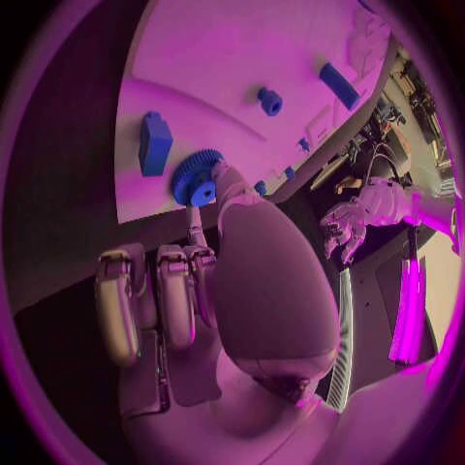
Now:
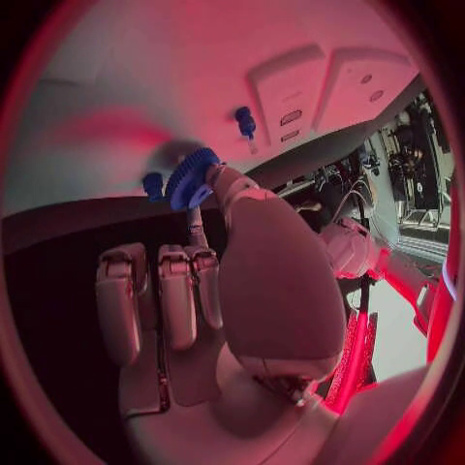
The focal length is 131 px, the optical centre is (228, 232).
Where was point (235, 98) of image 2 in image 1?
[300, 136]
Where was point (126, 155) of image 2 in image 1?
[257, 171]
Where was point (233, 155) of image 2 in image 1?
[295, 160]
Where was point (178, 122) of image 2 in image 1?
[280, 152]
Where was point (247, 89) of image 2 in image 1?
[304, 131]
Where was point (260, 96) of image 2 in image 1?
[310, 132]
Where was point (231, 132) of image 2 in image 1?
[296, 149]
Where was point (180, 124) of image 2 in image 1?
[280, 153]
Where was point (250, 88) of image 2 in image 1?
[305, 130]
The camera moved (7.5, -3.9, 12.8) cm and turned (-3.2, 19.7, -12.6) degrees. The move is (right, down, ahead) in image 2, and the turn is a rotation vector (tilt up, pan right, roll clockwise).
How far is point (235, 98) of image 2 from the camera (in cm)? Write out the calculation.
Same point in image 1: (300, 136)
Lens distortion: too large to triangulate
Estimated depth ≈ 7.5 cm
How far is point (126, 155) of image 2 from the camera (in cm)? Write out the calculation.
Same point in image 1: (257, 171)
Lens distortion: too large to triangulate
Estimated depth ≈ 7.8 cm
